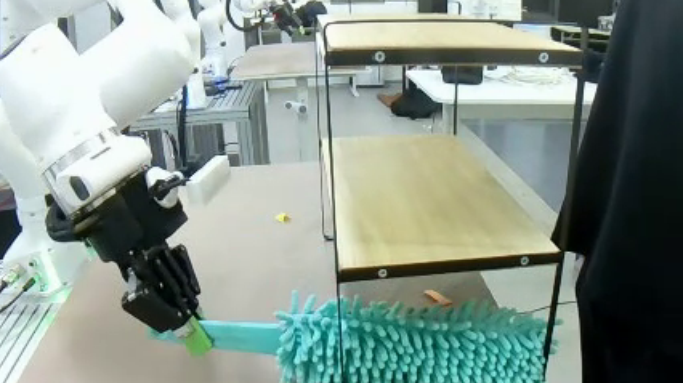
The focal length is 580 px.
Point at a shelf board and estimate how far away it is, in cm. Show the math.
Location: (419, 205)
Edge pixels: (336, 210), (512, 199)
Size in the image = √((512 − 336)² + (210 − 199)²) = 176 px
Real size ≈ 18.6 cm
Distance = focal length × real size / size in the image = 580 × 18.6 / 176 = 61.3 cm
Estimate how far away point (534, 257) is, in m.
0.51
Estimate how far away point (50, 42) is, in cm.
42.6
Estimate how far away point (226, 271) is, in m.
0.84
